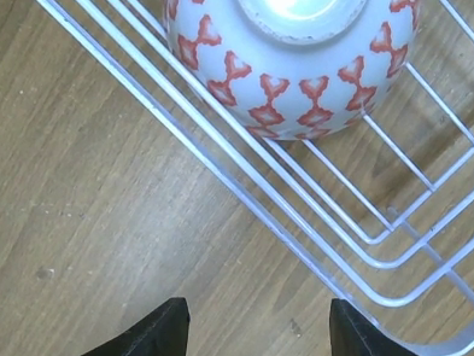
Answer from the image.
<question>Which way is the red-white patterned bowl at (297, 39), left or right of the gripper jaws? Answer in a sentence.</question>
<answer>In this image, the red-white patterned bowl at (297, 39) sits on the gripper's right.</answer>
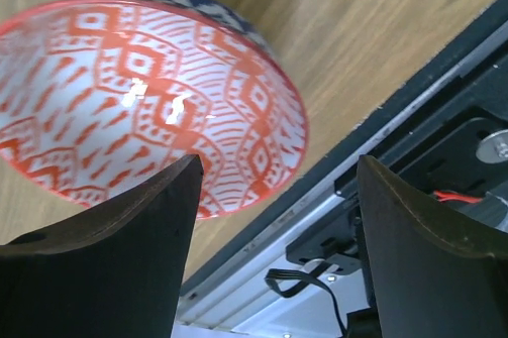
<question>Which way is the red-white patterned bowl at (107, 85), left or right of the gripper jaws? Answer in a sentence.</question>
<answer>In this image, the red-white patterned bowl at (107, 85) sits on the gripper's left.</answer>
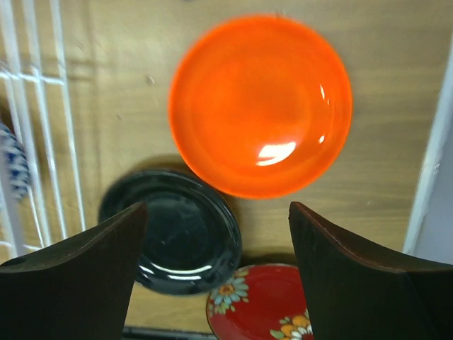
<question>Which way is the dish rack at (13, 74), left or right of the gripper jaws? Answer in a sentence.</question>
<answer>In this image, the dish rack at (13, 74) sits on the gripper's left.</answer>
